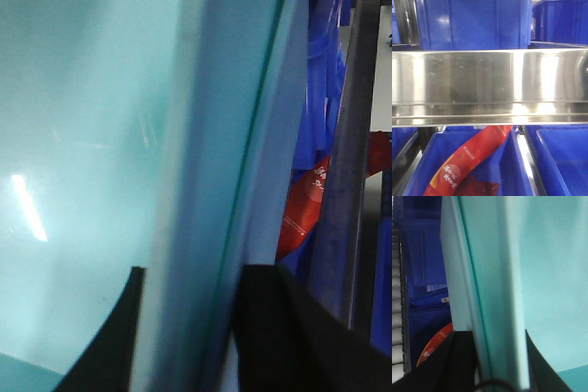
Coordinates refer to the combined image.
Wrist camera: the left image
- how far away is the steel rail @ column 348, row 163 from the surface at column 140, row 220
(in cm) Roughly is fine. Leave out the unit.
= 31
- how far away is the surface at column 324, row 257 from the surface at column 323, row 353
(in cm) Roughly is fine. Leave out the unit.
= 33
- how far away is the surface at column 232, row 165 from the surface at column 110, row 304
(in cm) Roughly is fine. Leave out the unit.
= 14
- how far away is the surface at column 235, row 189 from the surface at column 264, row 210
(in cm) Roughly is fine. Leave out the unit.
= 3
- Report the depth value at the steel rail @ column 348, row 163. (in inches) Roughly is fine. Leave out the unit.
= 17
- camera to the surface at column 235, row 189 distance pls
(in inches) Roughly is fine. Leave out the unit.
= 4
